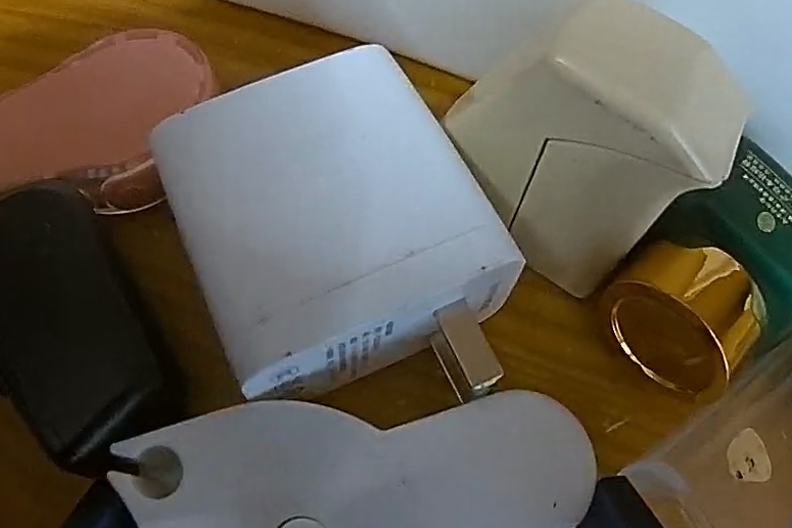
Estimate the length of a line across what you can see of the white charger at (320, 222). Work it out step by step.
Real size ≈ 5.0 cm
Edges: (197, 277), (462, 160)
Size in pixels = √((462 − 197)² + (277 − 160)²) = 290 px
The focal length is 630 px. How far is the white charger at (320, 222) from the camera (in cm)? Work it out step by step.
Distance from the camera = focal length × real size ÷ size in pixels = 630 × 5.0 ÷ 290 = 10.9 cm
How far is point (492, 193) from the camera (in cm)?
11.9
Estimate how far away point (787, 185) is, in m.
0.10
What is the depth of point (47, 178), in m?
0.12
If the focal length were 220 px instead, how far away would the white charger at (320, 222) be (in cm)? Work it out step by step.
Distance from the camera = focal length × real size ÷ size in pixels = 220 × 5.0 ÷ 290 = 3.8 cm
